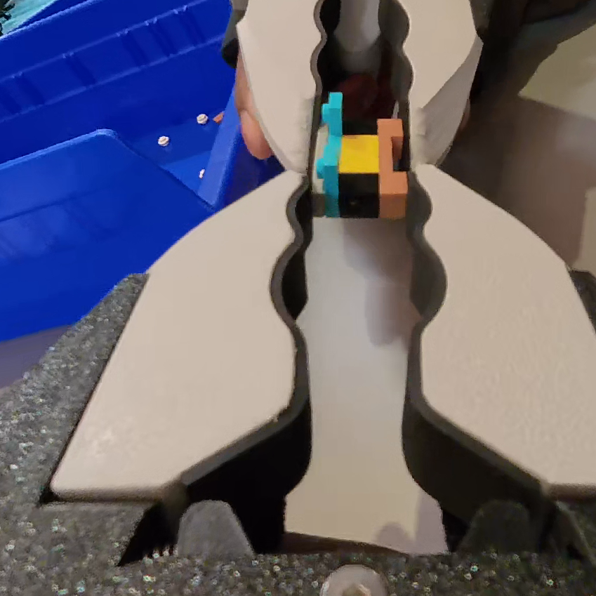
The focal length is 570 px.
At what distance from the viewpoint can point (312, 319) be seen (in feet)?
0.82

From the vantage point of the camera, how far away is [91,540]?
2.57 inches

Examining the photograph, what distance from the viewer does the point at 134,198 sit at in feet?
0.77

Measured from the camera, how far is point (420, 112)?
0.14 m

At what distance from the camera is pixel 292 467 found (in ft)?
0.26

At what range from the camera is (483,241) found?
0.319 feet

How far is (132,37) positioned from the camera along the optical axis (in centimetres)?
38.3

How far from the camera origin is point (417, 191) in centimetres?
11.2

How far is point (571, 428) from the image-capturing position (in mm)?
69
